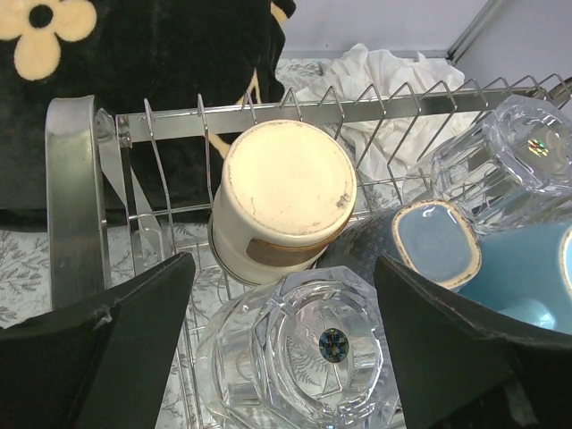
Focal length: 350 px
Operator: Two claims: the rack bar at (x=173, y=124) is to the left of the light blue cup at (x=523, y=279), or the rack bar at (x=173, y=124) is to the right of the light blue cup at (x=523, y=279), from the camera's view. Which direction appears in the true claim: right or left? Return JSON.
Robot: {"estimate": "left"}
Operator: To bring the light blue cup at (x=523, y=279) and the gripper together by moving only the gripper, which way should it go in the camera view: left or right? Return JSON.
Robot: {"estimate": "right"}
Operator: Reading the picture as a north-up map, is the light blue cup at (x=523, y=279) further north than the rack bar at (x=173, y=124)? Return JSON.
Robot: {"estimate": "no"}
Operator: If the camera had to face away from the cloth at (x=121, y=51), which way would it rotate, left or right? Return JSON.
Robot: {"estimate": "right"}
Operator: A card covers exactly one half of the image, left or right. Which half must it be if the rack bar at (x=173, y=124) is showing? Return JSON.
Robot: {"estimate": "right"}
